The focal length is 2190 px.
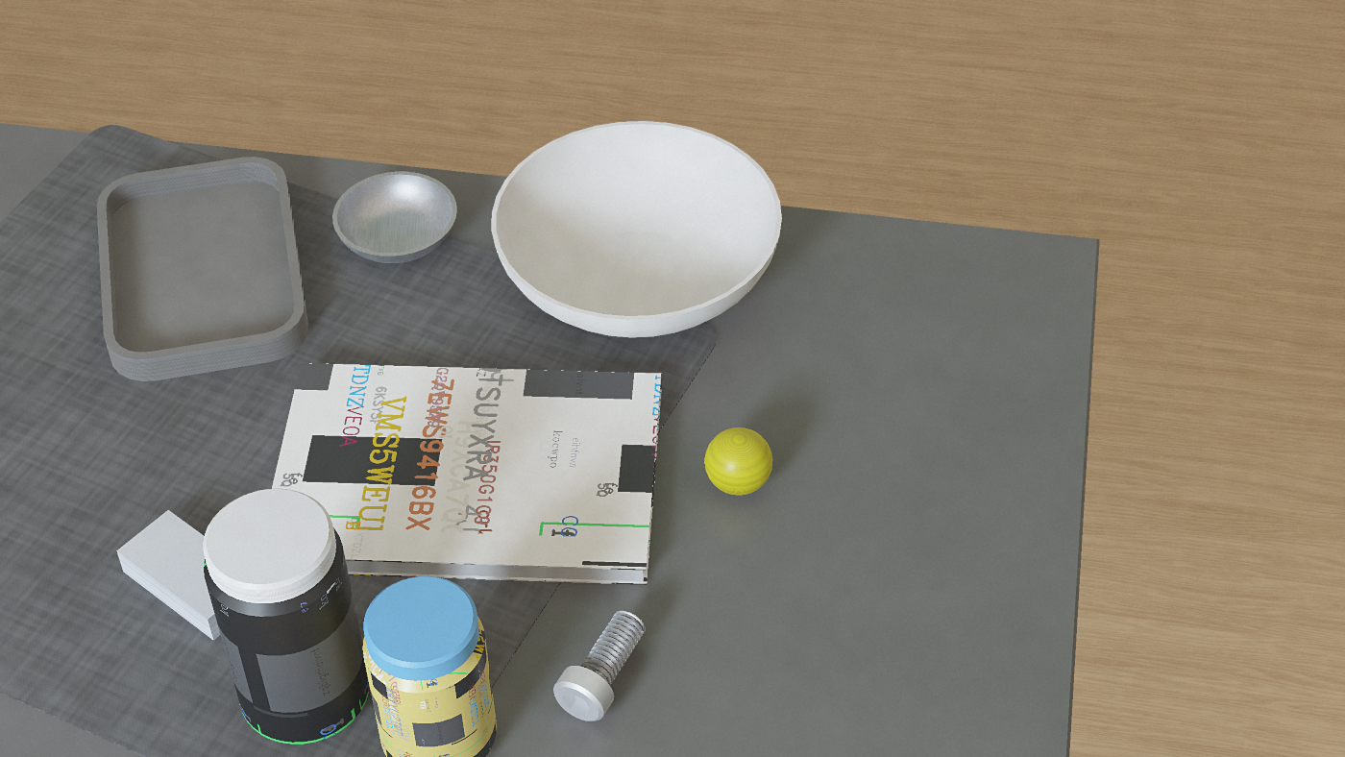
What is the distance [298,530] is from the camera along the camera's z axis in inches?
43.30

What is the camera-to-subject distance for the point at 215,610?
1.111 m

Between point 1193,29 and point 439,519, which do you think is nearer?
point 439,519

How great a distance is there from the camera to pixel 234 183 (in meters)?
1.481

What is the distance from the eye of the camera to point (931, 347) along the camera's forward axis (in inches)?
54.09

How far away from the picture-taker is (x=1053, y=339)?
4.517 feet

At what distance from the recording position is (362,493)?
127.9 centimetres

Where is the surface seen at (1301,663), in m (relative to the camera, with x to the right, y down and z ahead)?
(0.568, 0.257, 1.980)

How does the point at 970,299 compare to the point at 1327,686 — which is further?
the point at 1327,686

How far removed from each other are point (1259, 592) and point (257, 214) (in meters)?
1.049

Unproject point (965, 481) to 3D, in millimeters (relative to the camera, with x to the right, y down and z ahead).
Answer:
(174, 61, 1299)

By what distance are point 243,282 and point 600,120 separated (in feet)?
3.714

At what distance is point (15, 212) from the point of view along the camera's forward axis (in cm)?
146.9

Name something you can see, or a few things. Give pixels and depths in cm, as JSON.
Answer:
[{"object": "ball", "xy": [738, 461], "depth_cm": 126.6}, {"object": "jar", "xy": [428, 671], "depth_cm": 108.8}]

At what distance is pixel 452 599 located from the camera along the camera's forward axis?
3.643ft

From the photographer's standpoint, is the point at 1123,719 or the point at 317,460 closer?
the point at 317,460

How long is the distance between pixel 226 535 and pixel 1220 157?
1.620 m

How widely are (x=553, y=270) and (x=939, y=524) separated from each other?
1.017 ft
